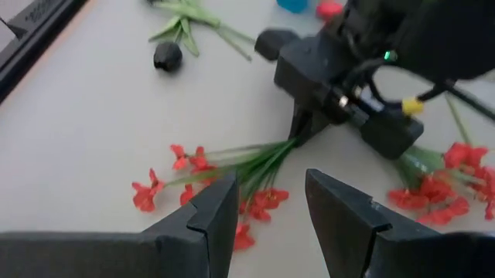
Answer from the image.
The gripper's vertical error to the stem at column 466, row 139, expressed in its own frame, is 6 centimetres down.
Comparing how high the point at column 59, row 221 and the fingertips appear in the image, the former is lower.
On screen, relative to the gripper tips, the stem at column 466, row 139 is higher.
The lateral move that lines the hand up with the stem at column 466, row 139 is 28 centimetres right.
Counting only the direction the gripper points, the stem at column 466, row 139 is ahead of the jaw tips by 22 centimetres.
